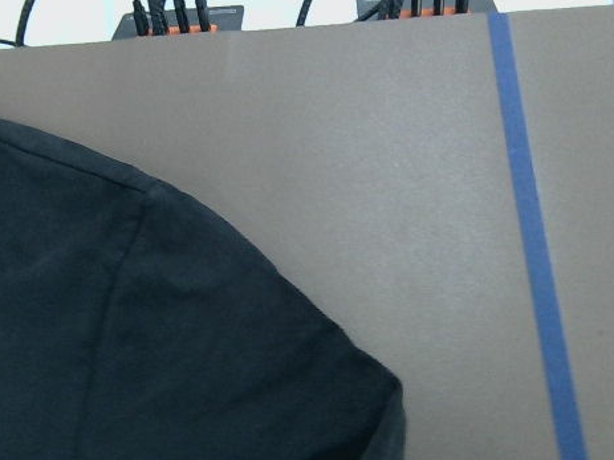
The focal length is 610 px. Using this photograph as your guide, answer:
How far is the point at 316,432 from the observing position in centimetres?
24.3

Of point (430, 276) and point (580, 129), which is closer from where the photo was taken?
point (430, 276)

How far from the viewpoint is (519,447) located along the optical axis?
9.41 inches

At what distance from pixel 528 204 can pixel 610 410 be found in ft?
0.306

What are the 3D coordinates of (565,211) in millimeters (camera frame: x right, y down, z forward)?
(115, -8, 283)

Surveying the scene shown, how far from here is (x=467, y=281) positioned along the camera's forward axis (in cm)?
27.0

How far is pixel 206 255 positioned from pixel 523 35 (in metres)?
0.198

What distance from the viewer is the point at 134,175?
299 mm

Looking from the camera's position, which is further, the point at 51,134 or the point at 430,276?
the point at 51,134

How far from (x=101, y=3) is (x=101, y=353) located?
34.9 cm

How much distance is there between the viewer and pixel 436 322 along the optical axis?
0.262m

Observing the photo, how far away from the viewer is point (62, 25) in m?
0.494

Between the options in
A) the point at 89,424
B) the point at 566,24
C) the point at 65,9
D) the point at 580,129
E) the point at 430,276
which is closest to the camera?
the point at 89,424

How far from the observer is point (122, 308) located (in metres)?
0.269

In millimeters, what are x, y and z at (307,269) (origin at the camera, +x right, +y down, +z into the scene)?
(0, 18, 276)

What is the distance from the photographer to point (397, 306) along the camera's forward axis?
10.48 inches

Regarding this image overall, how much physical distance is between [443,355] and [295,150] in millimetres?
120

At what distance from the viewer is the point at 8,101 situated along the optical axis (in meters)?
0.327

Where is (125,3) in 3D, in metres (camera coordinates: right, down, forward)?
(-0.148, -0.184, 0.500)

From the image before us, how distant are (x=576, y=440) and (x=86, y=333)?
0.675ft

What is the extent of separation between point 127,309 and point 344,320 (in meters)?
0.096

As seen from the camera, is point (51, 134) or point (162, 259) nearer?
point (162, 259)

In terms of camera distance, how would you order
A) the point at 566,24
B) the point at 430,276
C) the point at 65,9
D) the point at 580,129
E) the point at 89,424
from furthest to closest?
the point at 65,9, the point at 566,24, the point at 580,129, the point at 430,276, the point at 89,424
